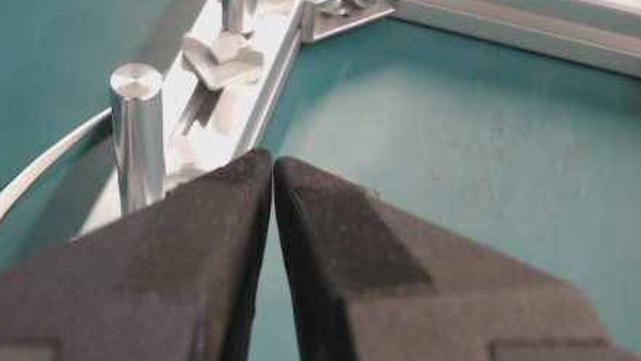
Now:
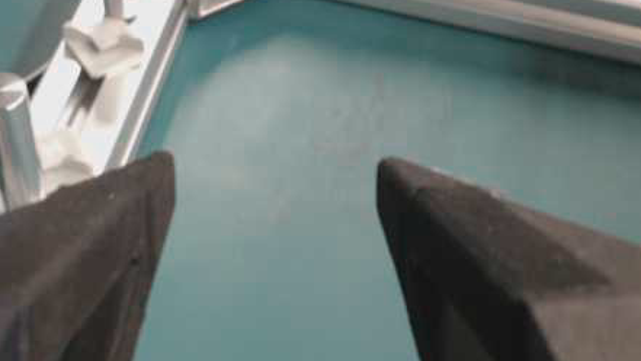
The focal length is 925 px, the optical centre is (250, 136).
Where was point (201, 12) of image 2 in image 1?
[314, 36]
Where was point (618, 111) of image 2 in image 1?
out of view
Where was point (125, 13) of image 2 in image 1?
[244, 27]
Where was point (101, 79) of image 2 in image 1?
[219, 91]
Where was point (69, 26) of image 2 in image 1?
[188, 37]
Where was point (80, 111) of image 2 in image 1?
[195, 124]
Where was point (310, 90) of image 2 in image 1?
[426, 120]
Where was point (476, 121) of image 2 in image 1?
[601, 159]
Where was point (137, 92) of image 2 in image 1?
[254, 107]
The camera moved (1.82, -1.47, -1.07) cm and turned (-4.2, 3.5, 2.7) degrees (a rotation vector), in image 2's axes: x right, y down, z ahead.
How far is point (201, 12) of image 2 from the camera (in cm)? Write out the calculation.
Same point in image 1: (314, 36)
Lens distortion: small
Corrected for the turn = (314, 36) rotated by (4.2, -3.5, -2.7) degrees = (251, -35)
Disparity in x = 251 − 201 = 50 px
Pixels from centre = 251 − 250 = 1 px
Depth = (focal length × move right − pixels from centre × move ahead) ÷ disparity = (925 × 1.82 − 1 × (-1.07)) ÷ 50 = (1683.5 − (-1.07)) ÷ 50 = 1684.57 ÷ 50 = 33.7 cm
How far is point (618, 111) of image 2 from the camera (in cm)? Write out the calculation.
Same point in image 1: out of view, so can't triangulate
Estimated depth ≈ 32.7 cm
